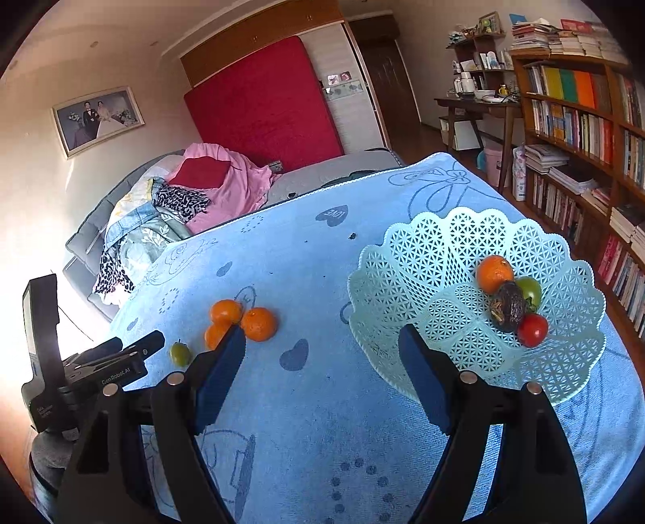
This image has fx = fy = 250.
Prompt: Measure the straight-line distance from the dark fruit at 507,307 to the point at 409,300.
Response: 9 centimetres

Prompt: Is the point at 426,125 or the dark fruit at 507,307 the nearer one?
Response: the dark fruit at 507,307

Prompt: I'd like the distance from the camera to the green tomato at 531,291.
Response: 15 centimetres

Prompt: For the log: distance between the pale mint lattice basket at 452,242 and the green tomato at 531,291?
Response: 10 centimetres

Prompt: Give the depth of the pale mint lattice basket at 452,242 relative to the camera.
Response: 24 centimetres

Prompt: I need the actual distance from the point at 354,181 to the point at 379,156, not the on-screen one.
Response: 154 centimetres

